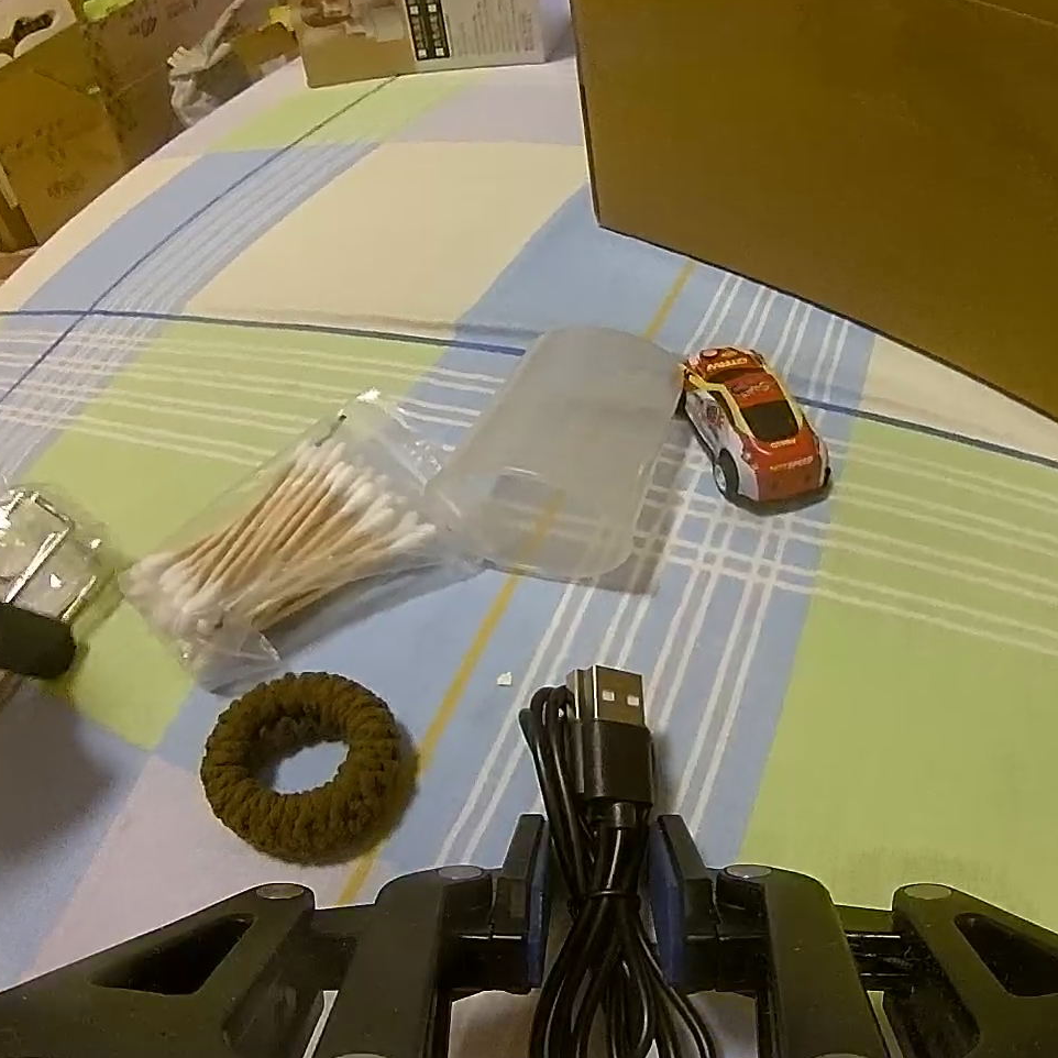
Operator: If air were blown at the whole toy car from the outside inward toward the photo's middle, which way would the whole toy car be pushed, left or right? Answer in JSON.
Robot: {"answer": "left"}
Operator: Is the left half of the image free of the whole toy car? Answer in JSON.
Robot: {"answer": "yes"}
